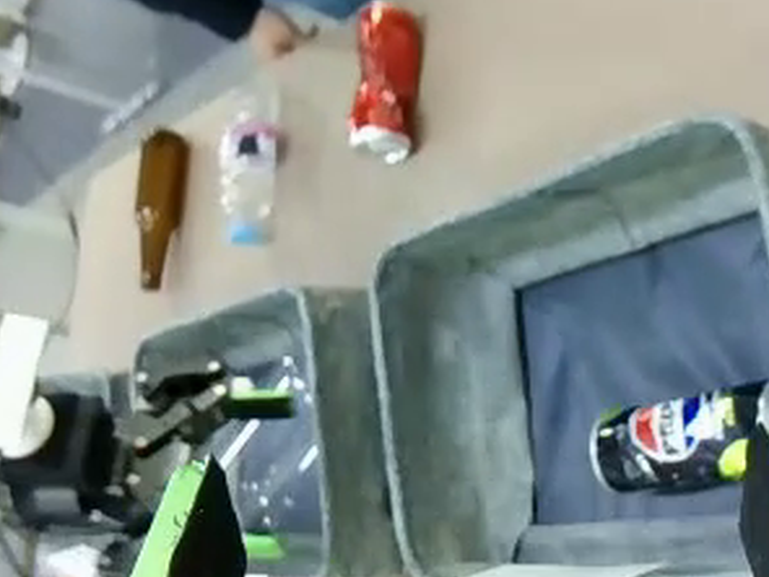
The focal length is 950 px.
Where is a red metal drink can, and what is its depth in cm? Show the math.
Location: (380, 84)
Edge pixels: (380, 156), (391, 3)
Size in the image = sqrt((391 - 380)^2 + (156 - 3)^2) = 153 px
Actual size: about 13.3 cm
Distance = focal length * actual size / size in the image = 950 * 13.3 / 153 = 82.6 cm
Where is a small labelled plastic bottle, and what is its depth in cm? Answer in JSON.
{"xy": [250, 175], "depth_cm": 91.1}
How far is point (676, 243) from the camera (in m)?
0.563
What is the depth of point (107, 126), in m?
3.631
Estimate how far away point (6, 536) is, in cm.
48.5
